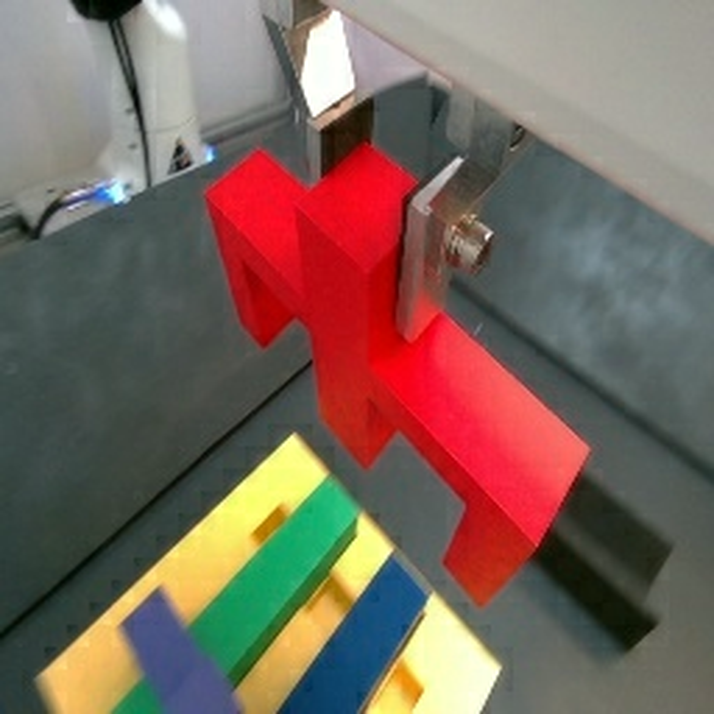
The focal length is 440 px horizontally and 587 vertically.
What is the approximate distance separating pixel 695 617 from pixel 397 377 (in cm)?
45.9

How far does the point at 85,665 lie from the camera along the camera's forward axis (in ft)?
0.98

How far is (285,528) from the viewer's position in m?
0.34

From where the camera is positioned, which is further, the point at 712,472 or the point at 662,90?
the point at 712,472

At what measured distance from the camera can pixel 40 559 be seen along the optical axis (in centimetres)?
36.6

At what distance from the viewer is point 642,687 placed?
377 millimetres

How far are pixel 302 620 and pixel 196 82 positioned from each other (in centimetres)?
92.4

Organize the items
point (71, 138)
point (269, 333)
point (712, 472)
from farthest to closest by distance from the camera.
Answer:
point (71, 138), point (712, 472), point (269, 333)

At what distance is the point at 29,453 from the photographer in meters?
0.36

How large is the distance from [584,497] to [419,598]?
0.23 m

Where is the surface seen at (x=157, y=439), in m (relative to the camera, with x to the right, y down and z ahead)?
(-0.189, 0.059, 0.430)

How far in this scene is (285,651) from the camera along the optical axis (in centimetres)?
31.5

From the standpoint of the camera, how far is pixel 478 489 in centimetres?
12.6

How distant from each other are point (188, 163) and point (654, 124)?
61.4 centimetres

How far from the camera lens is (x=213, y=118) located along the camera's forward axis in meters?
1.02

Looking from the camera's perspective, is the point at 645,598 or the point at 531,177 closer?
the point at 645,598

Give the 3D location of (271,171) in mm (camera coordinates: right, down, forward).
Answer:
(-32, -60, 184)

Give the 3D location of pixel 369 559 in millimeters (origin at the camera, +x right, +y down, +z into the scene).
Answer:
(17, 124, 361)

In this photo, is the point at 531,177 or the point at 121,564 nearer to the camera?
the point at 121,564

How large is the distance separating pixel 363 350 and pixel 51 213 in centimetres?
66.1

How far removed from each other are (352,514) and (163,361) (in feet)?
0.75

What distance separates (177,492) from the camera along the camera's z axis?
439 millimetres

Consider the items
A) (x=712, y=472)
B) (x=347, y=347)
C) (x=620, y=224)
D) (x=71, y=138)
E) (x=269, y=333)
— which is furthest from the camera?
(x=71, y=138)
